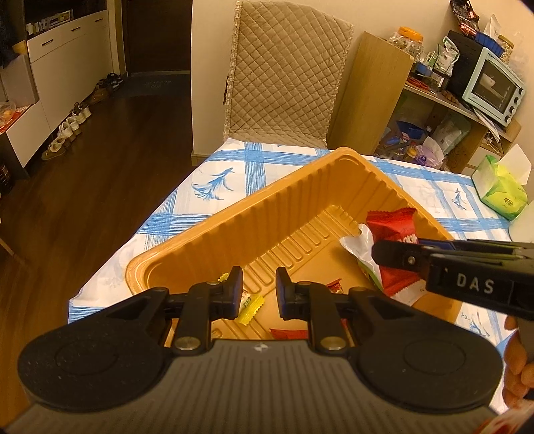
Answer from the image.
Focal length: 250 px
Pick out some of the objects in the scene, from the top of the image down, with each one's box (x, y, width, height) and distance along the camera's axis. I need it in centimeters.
1. beige quilted chair: [224, 1, 129, 147], 77.5 cm
2. plastic jar: [388, 27, 36, 35], 70.3 cm
3. shoe: [88, 84, 21, 21], 180.3 cm
4. shoe: [71, 102, 14, 23], 154.9 cm
5. shoe: [66, 116, 19, 20], 147.4 cm
6. shoe: [58, 121, 18, 21], 137.9 cm
7. shoe: [41, 137, 25, 24], 130.4 cm
8. plastic jar: [403, 146, 14, 18], 90.7 cm
9. orange plastic basket: [126, 148, 335, 191], 26.9 cm
10. red snack packet: [366, 208, 55, 89], 16.5 cm
11. white plastic packet: [340, 224, 43, 67], 24.6 cm
12. yellow candy wrapper: [235, 290, 30, 36], 20.7 cm
13. red snack packet: [269, 329, 39, 11], 18.7 cm

